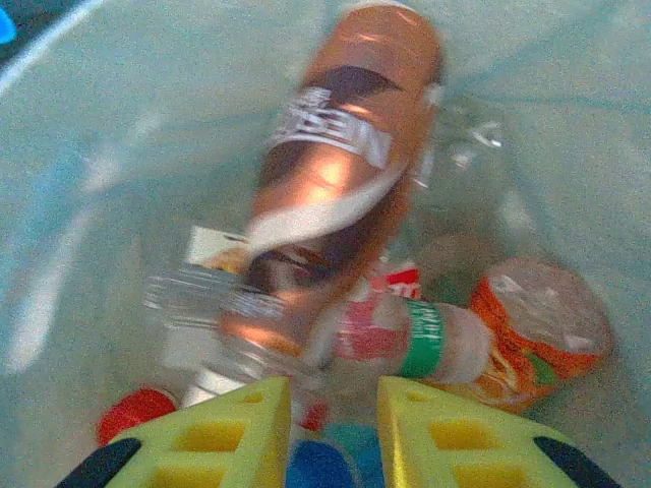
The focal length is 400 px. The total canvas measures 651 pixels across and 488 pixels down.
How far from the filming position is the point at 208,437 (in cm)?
7.1

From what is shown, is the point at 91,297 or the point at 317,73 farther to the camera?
the point at 91,297

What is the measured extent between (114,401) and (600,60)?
0.233 meters

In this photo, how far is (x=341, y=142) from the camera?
12.2 cm

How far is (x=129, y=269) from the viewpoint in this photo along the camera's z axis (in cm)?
18.3

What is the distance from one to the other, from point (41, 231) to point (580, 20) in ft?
0.660

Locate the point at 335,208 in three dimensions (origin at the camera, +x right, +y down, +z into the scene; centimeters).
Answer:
(0.2, -1.1, 11.6)

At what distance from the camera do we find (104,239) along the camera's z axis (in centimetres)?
16.7

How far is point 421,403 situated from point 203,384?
6.7 centimetres

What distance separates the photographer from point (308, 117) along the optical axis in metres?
0.129

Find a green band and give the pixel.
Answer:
(417, 341)

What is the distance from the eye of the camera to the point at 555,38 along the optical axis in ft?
0.468

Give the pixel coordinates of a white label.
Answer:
(211,245)

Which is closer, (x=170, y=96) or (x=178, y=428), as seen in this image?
(x=178, y=428)

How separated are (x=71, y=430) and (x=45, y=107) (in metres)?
0.118

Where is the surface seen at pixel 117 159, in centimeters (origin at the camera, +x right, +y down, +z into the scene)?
(-8.4, -3.6, 15.8)

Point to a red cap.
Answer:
(132,412)

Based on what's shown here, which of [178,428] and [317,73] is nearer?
[178,428]

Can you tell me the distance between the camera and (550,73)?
153mm

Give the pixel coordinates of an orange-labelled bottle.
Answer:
(540, 325)

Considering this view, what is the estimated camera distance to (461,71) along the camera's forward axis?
6.76 inches
